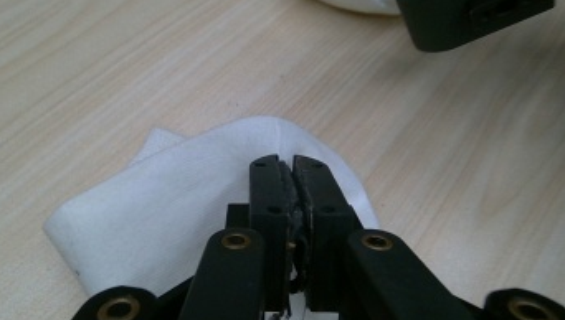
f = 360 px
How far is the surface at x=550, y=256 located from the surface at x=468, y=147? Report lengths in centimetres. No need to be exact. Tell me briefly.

I get 5 cm.

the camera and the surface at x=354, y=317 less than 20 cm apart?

Yep

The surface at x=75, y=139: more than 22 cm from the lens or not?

Nope

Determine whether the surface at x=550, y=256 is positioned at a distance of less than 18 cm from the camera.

Yep

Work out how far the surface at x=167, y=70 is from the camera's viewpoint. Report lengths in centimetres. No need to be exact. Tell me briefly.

Approximately 16 cm.

